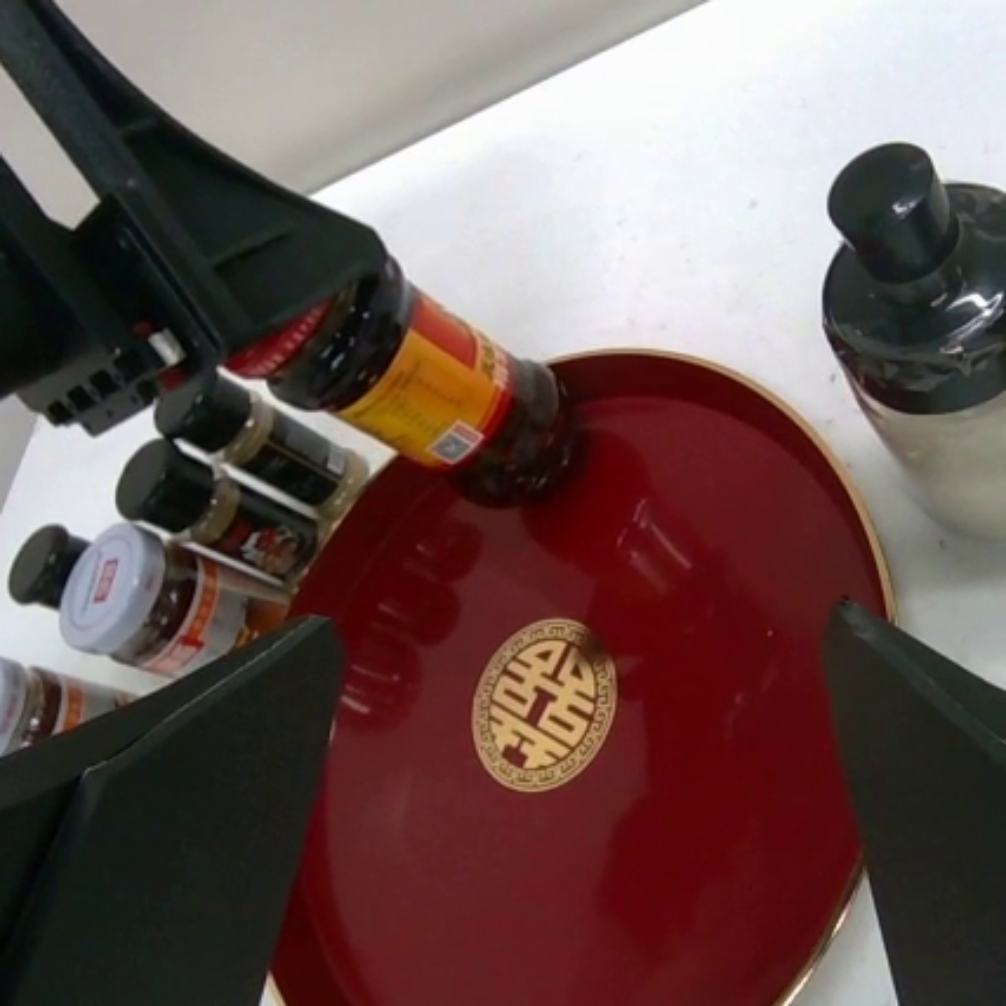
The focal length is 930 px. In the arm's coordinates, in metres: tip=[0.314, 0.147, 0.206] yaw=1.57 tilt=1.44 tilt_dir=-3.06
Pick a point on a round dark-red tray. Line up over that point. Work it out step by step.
Round dark-red tray: at (583, 856)
Spot straight below the gripper: (916, 836)
Offset right in the picture ≈ -0.120 m
Offset up in the picture ≈ 0.007 m, ignoring height (the point only appears below the landing spot because of the viewpoint)
Picture right, in the arm's axes = (cos(yaw), sin(yaw)) = (cos(1.57), sin(1.57)) = (0.001, 1.000)
Picture up, in the arm's axes = (-sin(yaw), cos(yaw)) = (-1.000, 0.001)
Move = offset right × picture right + offset up × picture up = -0.120 × (0.001, 1.000) + 0.007 × (-1.000, 0.001) = (-0.007, -0.120) m
Target = tip + move = (0.314, 0.147) + (-0.007, -0.120) = (0.307, 0.027) m
Length of the move = √((-0.007)² + (-0.120)²) = 0.120 m
Already lined up (within 0.02 m)? 0.120 ≥ 0.02, so no
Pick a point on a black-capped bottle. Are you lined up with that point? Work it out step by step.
Black-capped bottle: at (943, 309)
Spot straight below the gripper: (916, 836)
Offset right in the picture ≈ 0.058 m
Offset up in the picture ≈ 0.095 m
Picture right, in the arm's axes = (cos(yaw), sin(yaw)) = (cos(1.57), sin(1.57)) = (0.001, 1.000)
Picture up, in the arm's axes = (-sin(yaw), cos(yaw)) = (-1.000, 0.001)
Move = offset right × picture right + offset up × picture up = 0.058 × (0.001, 1.000) + 0.095 × (-1.000, 0.001) = (-0.095, 0.058) m
Target = tip + move = (0.314, 0.147) + (-0.095, 0.058) = (0.219, 0.205) m
Length of the move = √((-0.095)² + 0.058²) = 0.111 m
Lined up (within 0.02 m)? 0.111 ≥ 0.02, so no
